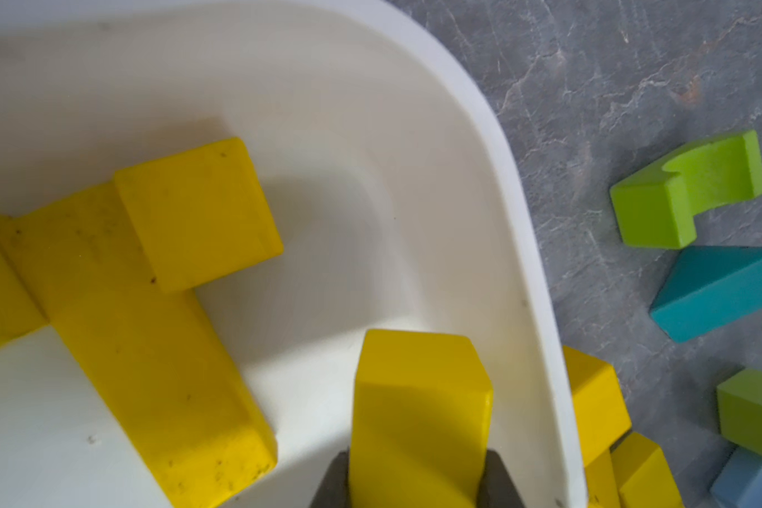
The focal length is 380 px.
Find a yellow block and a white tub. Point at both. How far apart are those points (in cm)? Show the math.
Yellow block: at (418, 398), depth ≈ 7.7 cm
White tub: at (503, 166), depth ≈ 8.5 cm
Offset in the image plane ≈ 5.0 cm
Depth offset = 8.5 - 7.7 = 0.8 cm
Total distance = √(offset in the image plane² + depth offset²) = √(5.0² + 0.8²) = 5.1 cm
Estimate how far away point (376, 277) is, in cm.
14.0
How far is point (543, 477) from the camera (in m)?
0.102
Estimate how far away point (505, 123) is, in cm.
15.6
